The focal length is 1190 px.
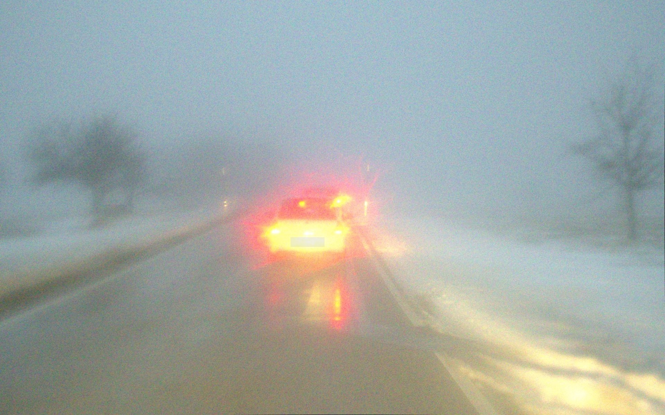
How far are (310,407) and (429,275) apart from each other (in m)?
13.6

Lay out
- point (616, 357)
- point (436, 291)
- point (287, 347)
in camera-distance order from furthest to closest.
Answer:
point (436, 291) → point (287, 347) → point (616, 357)

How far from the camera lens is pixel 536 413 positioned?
8209 mm

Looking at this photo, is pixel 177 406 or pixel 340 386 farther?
pixel 340 386

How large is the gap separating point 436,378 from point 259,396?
5.27 feet

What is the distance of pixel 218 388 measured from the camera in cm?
899

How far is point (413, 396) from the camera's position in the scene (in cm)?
875

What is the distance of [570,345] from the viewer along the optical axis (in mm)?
10903

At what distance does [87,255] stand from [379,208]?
1280 inches

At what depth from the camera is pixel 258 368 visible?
993cm

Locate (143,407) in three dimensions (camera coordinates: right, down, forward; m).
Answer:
(-1.31, 1.43, 8.33)

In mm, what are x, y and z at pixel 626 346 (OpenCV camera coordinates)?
(2840, 1368, 11373)

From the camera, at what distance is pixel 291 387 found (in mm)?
9043

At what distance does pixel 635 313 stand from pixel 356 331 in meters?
4.80

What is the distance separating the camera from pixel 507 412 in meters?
8.24

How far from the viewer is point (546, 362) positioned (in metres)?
10.3

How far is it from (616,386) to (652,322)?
6.65m

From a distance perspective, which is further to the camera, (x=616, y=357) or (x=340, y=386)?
(x=616, y=357)

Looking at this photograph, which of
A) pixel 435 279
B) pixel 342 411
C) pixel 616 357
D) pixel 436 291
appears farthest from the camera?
pixel 435 279

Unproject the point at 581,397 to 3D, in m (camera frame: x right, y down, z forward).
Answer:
(1.84, 1.41, 8.67)

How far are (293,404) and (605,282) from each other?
48.7 ft

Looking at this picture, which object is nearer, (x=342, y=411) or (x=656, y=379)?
(x=342, y=411)

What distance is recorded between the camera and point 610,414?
314 inches
